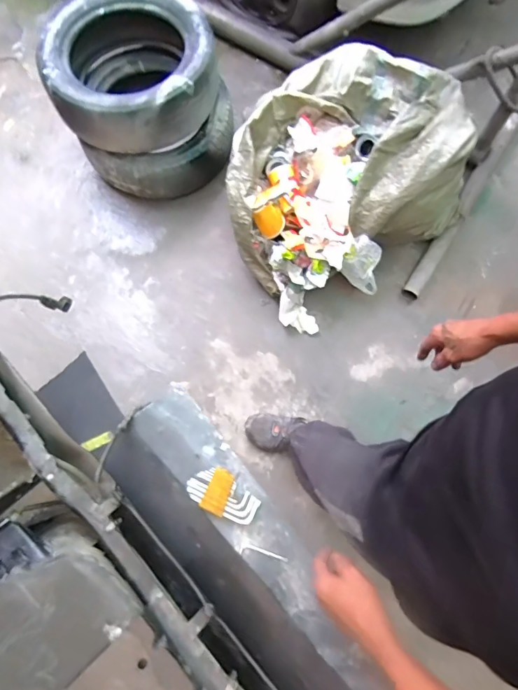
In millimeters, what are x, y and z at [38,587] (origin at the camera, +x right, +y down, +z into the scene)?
(-284, 312, 534)

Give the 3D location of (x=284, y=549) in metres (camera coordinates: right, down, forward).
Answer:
(0.042, 0.336, 0.681)

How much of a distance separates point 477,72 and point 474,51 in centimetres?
83.0

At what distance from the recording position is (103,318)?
142.2 centimetres

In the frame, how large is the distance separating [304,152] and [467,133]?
1.497ft

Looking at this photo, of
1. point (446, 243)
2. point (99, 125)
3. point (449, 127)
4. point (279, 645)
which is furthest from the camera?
point (446, 243)

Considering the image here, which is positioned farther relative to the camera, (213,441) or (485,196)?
(485,196)

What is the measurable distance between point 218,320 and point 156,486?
78.6cm

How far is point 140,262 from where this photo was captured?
1467 millimetres

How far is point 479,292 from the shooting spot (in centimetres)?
145.1

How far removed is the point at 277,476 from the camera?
4.194 ft

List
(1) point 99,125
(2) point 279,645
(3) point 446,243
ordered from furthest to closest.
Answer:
1. (3) point 446,243
2. (1) point 99,125
3. (2) point 279,645

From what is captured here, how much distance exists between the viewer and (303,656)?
64.2 cm

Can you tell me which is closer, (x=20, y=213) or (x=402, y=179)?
(x=402, y=179)

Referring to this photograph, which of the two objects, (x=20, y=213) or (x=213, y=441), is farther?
(x=20, y=213)

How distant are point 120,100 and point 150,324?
2.201 feet

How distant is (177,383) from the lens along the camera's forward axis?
1366 millimetres

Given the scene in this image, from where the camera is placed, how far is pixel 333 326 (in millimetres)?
1410

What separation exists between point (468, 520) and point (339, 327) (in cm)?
107.9

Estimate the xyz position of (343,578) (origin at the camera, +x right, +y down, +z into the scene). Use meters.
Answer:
(0.113, 0.312, 0.555)

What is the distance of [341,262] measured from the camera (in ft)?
4.284

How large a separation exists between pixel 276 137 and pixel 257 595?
1.213 m

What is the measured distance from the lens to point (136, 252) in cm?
146.7
